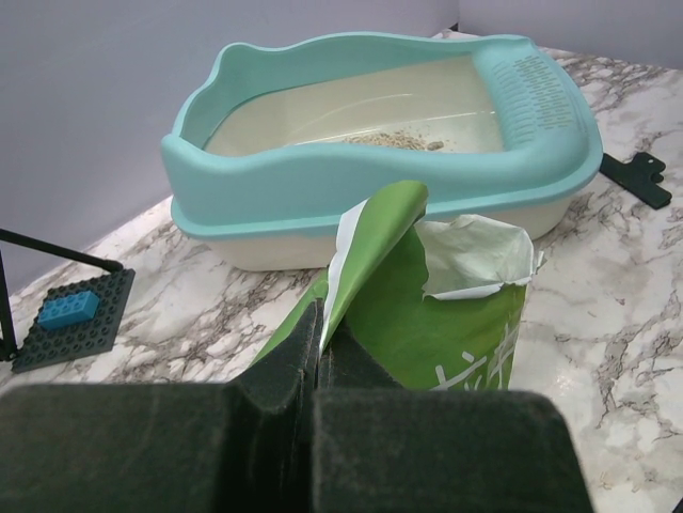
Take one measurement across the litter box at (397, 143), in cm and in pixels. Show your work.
True span ≈ 43.2 cm
Opposite edges: (164, 165), (596, 126)
Span in the image = √((596 - 164)² + (165 - 126)²) = 434 px
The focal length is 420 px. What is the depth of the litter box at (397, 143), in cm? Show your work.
Depth = focal length × true span / span in the image = 420 × 43.2 / 434 = 41.8 cm
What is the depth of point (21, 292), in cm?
61.6
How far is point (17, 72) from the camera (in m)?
0.510
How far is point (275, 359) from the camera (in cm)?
9.4
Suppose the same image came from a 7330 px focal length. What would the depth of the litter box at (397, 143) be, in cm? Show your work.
Depth = focal length × true span / span in the image = 7330 × 43.2 / 434 = 729.6 cm
